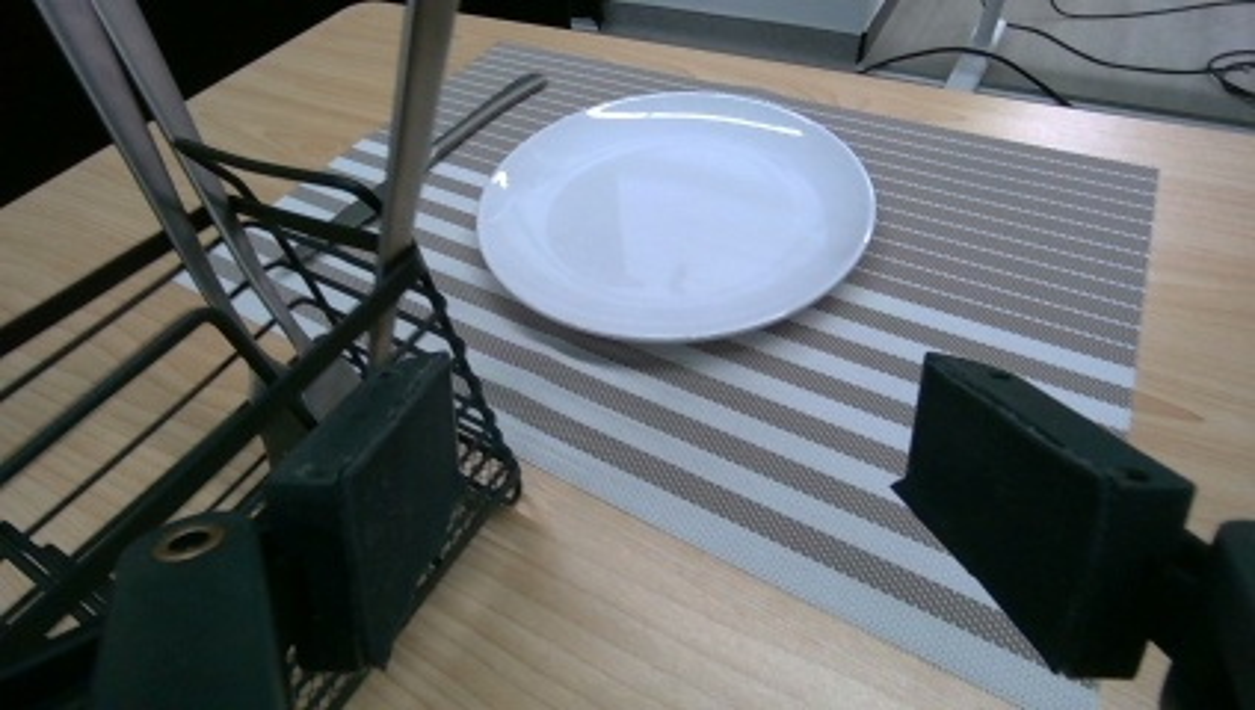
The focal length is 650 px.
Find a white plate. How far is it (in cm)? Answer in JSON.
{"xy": [676, 214], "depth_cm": 34.1}
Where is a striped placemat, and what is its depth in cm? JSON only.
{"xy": [738, 436], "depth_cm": 25.7}
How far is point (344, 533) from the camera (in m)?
0.063
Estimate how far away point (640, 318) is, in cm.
28.5
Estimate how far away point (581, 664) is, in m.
0.209
